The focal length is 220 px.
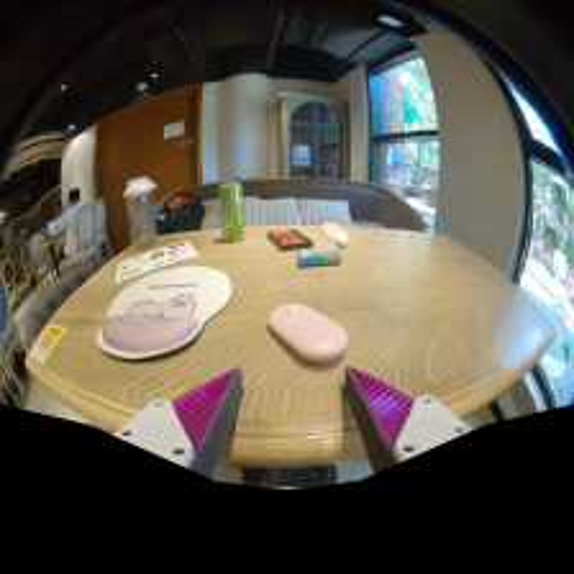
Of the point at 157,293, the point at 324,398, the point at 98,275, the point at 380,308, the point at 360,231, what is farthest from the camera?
the point at 360,231

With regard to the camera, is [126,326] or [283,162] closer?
[126,326]

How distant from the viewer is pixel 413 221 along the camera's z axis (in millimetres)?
1121

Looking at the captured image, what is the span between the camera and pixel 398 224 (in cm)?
125.3

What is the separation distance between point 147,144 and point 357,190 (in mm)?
2971

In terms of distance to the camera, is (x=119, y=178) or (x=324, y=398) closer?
(x=324, y=398)

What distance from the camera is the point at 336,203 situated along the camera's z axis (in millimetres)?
1399

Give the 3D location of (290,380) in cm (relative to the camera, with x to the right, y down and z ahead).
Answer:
(0.3, 9.0, 20.3)

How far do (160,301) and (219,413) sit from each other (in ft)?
0.922

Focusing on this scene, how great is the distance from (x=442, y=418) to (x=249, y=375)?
0.584ft

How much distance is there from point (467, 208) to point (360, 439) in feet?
4.436

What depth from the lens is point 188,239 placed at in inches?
23.90

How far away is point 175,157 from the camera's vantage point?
245.3 centimetres

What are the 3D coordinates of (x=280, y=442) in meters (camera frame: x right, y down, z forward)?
(-0.005, 0.123, 0.145)

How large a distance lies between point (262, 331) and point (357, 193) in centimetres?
150.5

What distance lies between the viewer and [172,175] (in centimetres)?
255.8

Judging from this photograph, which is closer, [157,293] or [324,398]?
[324,398]

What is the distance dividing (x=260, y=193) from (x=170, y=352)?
1.485m

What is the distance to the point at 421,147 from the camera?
137.4 cm

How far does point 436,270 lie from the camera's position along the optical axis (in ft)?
1.355

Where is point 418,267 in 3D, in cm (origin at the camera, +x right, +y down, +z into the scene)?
(28.2, -4.0, 42.1)

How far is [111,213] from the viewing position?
249.6 centimetres

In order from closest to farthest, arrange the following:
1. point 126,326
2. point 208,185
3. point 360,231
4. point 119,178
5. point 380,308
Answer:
point 126,326
point 380,308
point 360,231
point 208,185
point 119,178
